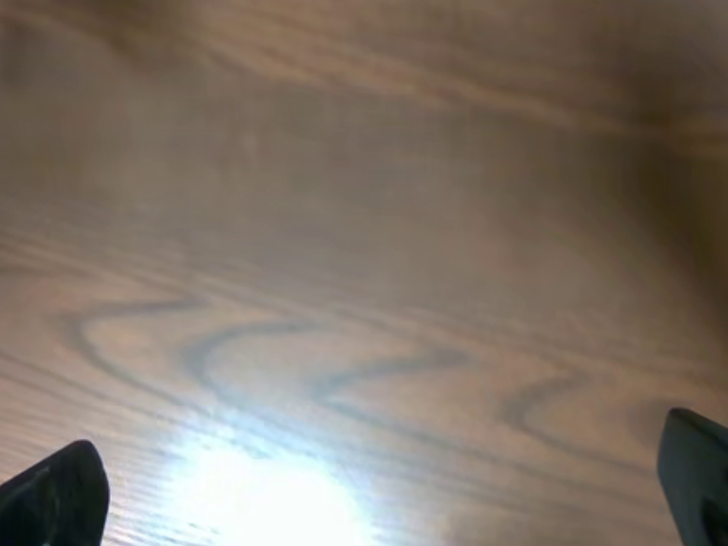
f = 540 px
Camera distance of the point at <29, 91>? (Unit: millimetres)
428 millimetres.

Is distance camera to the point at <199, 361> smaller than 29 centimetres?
No.

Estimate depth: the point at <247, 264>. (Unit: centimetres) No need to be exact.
40 centimetres.

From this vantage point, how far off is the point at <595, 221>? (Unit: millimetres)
394 millimetres.

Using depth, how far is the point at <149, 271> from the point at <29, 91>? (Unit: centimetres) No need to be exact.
18 centimetres.

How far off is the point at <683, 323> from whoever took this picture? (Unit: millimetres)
382 millimetres.

